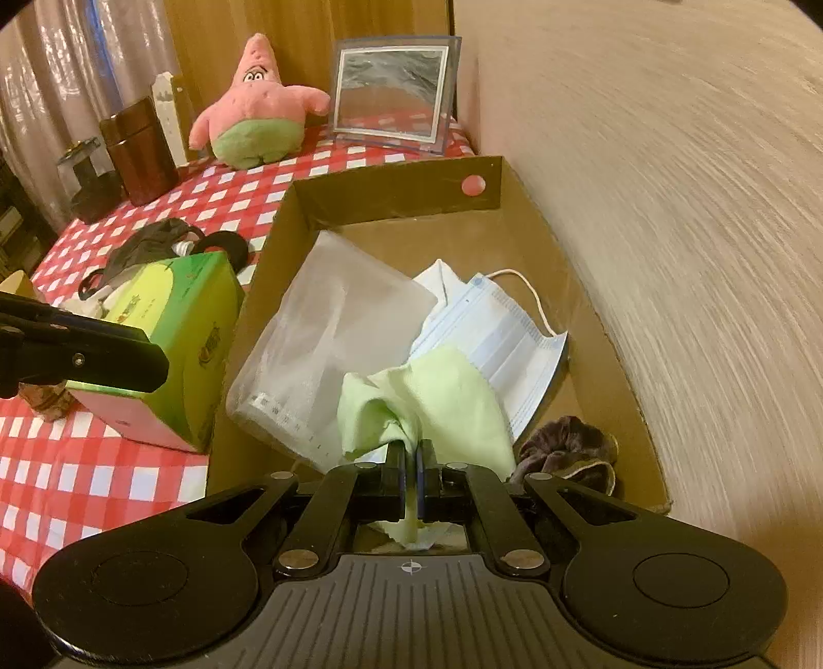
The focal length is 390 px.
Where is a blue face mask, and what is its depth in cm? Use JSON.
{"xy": [510, 340], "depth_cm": 25.2}
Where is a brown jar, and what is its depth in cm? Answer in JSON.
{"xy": [139, 150], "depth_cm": 47.9}
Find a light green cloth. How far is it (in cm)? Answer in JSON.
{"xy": [443, 397], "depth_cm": 22.3}
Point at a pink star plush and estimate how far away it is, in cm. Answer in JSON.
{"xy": [257, 108], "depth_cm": 46.3}
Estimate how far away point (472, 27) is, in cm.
37.6
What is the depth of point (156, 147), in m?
0.504
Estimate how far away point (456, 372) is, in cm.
23.2
